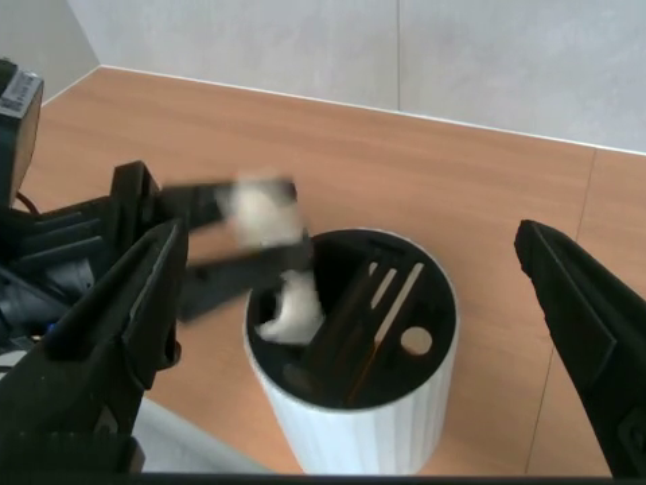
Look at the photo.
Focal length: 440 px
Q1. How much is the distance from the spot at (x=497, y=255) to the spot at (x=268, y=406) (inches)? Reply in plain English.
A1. The distance from the spot at (x=497, y=255) to the spot at (x=268, y=406) is 13.6 inches.

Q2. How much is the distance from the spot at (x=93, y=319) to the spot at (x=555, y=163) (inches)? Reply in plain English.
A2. The distance from the spot at (x=93, y=319) to the spot at (x=555, y=163) is 27.6 inches.

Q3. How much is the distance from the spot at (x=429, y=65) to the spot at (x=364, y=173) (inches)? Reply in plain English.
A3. The distance from the spot at (x=429, y=65) to the spot at (x=364, y=173) is 7.8 inches.

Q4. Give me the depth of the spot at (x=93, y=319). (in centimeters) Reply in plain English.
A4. Along the camera's viewing axis, the spot at (x=93, y=319) is 9.5 centimeters out.

